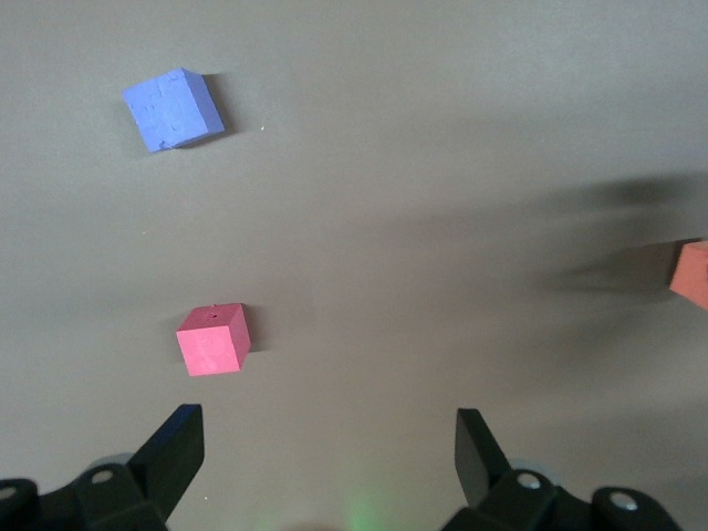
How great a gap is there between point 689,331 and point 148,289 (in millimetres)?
683

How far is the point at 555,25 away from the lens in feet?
1.40

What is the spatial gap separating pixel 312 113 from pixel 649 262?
43.7cm

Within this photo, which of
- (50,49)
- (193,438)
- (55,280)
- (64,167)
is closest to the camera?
(193,438)

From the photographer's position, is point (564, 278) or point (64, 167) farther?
point (564, 278)

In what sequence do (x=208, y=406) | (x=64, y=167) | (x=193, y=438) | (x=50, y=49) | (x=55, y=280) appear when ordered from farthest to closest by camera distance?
(x=208, y=406)
(x=55, y=280)
(x=64, y=167)
(x=50, y=49)
(x=193, y=438)

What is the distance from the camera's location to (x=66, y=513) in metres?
0.10

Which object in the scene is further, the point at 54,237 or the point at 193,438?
the point at 54,237

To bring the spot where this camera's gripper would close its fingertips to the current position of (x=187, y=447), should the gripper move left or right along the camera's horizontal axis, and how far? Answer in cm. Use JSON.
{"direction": "left", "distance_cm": 4.4}

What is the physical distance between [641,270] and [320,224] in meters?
0.39

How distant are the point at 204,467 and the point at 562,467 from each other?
51.8cm

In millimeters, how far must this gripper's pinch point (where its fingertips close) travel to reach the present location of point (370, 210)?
349

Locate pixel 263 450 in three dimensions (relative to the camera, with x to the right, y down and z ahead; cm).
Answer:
(-13.1, 25.3, 59.9)

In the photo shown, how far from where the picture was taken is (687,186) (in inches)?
19.13

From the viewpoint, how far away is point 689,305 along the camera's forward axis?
53.6 cm

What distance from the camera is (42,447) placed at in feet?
1.93

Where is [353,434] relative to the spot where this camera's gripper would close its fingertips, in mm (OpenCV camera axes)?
(5, 164, 427)

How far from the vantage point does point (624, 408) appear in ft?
1.92

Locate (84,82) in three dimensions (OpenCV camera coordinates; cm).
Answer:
(-28.0, -19.3, 43.5)

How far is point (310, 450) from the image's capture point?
600mm

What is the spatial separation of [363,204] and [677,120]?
35.3 centimetres

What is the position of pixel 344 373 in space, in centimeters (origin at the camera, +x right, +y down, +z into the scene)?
(-1.7, 13.4, 55.8)

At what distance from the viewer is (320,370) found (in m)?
0.56

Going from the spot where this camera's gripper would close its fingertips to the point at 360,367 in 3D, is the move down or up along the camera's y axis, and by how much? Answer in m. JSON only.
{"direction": "down", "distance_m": 0.064}

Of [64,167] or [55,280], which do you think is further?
[55,280]

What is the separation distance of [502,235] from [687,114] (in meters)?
0.23

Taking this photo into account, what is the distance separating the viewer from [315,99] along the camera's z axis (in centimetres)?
44.7
